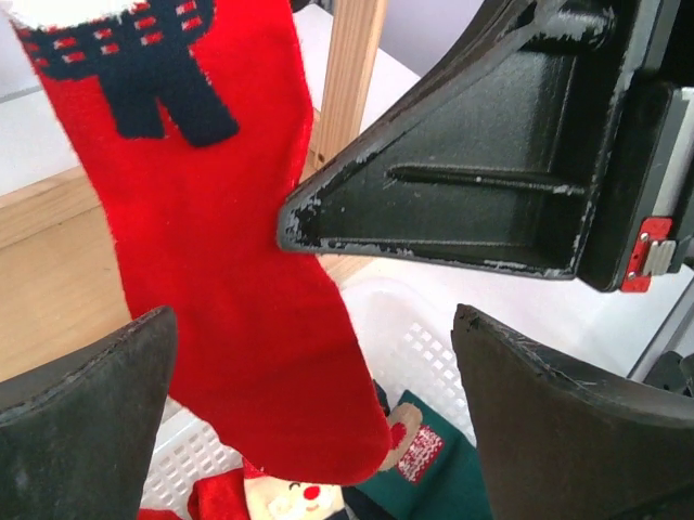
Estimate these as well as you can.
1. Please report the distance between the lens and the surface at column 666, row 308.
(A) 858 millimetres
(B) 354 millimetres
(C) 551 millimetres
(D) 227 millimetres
(C)
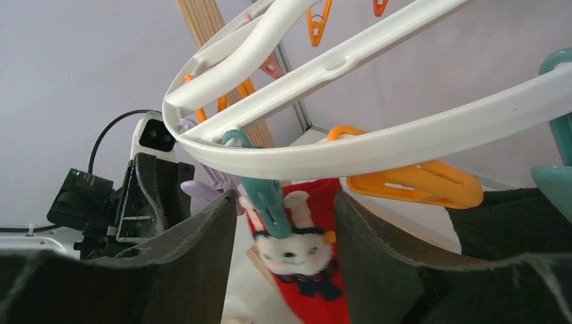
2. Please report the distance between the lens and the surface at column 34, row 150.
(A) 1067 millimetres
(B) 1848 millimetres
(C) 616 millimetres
(C)
